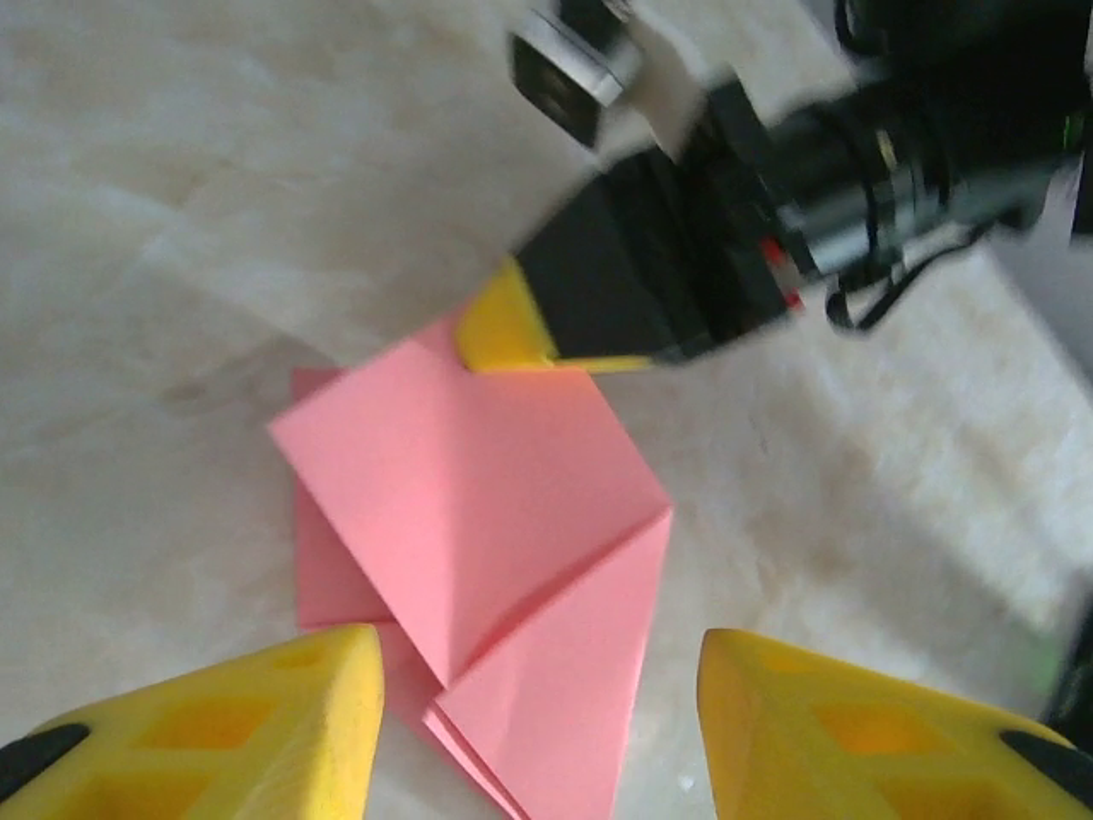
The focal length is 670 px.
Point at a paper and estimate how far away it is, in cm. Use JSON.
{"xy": [484, 516], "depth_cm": 21.6}
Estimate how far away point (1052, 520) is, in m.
0.437
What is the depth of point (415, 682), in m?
0.232
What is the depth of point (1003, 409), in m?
0.455
